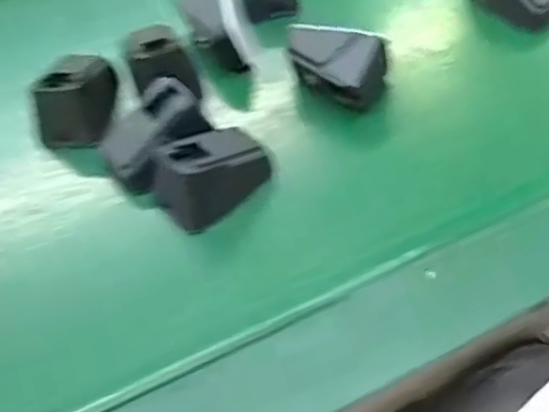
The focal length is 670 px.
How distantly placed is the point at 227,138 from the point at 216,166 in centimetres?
2.7

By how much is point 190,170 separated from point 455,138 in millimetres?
1016

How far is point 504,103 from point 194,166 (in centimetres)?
102.8

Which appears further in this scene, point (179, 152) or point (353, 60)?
point (353, 60)

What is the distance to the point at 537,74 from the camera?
1214 mm

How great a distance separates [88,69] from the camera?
45.3 centimetres

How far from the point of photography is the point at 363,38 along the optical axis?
425 millimetres

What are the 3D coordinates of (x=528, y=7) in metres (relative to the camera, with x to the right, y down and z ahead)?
(0.184, -0.145, 0.460)

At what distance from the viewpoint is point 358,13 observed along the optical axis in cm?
128.6

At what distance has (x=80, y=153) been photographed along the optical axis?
45.2 centimetres

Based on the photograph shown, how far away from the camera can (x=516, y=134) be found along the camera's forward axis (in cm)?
127.0

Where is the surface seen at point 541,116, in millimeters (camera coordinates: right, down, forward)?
(517, -173, 1231)

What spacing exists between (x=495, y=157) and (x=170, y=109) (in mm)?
1017

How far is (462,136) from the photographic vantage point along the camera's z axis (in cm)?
130.0

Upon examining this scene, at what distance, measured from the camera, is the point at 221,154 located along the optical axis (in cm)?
40.0

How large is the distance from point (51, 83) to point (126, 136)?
0.220ft

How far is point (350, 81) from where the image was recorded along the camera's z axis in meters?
0.422

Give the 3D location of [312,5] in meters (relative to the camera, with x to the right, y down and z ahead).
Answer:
(0.073, -0.391, 1.290)

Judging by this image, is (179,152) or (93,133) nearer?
(179,152)

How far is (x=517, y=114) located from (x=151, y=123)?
3.339 feet
